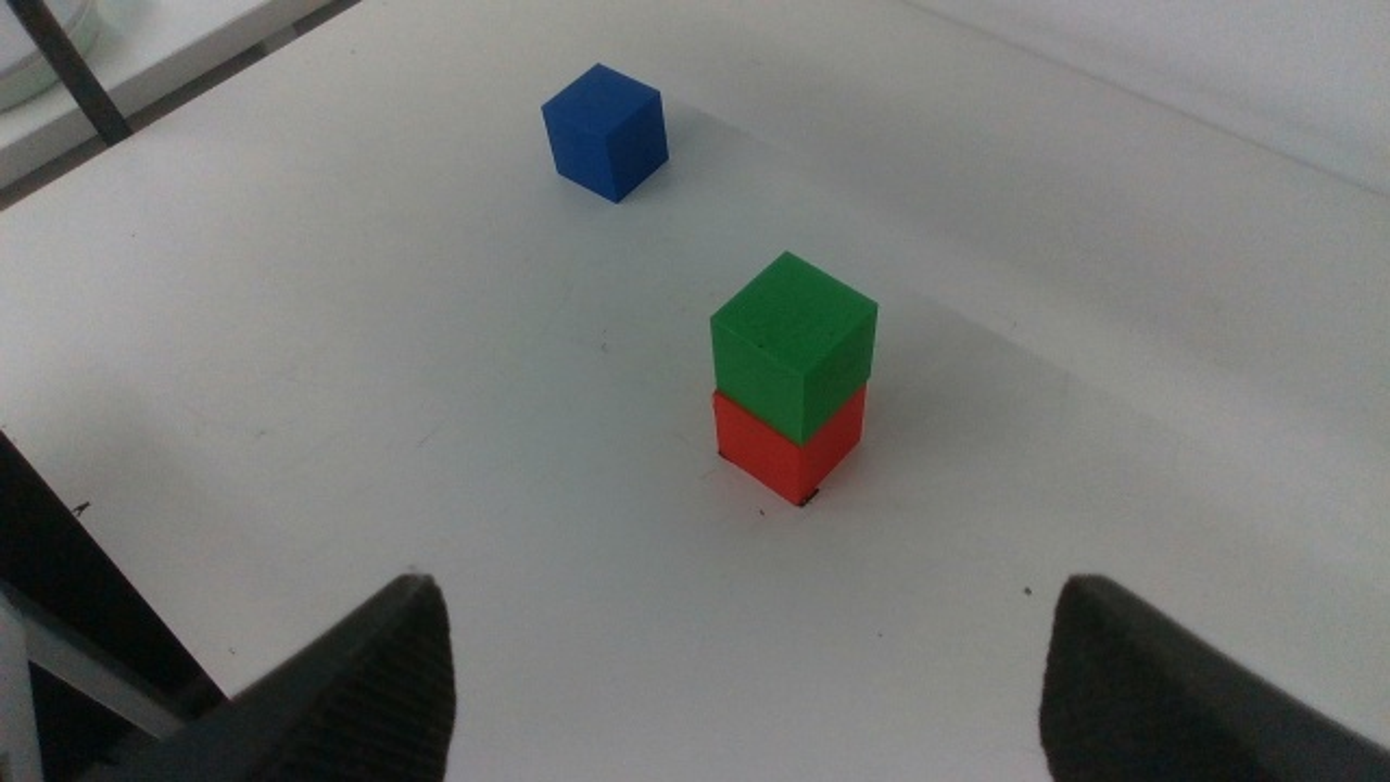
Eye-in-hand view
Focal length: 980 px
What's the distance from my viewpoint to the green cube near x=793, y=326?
The camera is 39.7 centimeters from the green cube near x=793, y=326.
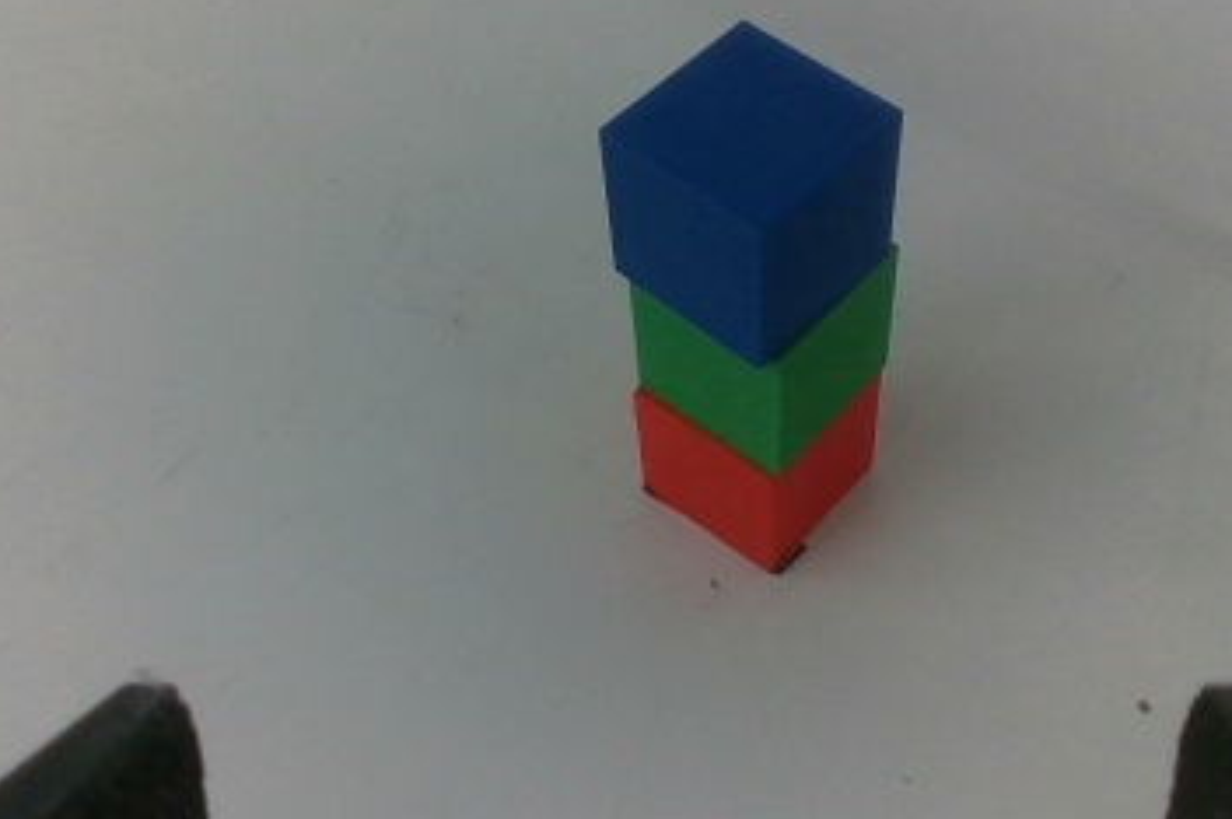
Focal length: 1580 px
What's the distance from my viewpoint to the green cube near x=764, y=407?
The camera is 40.1 centimeters from the green cube near x=764, y=407.
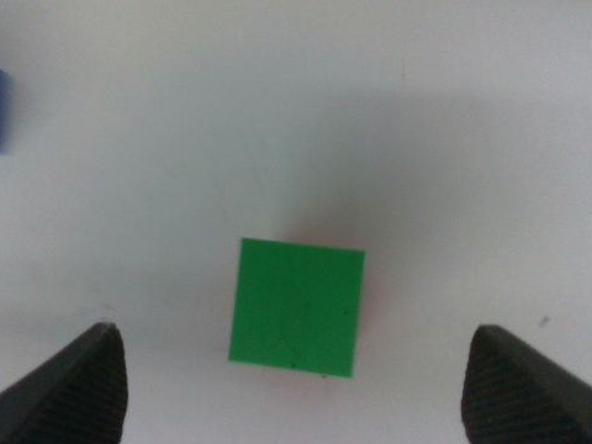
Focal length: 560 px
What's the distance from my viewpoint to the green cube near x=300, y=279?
The camera is 22.1 centimeters from the green cube near x=300, y=279.
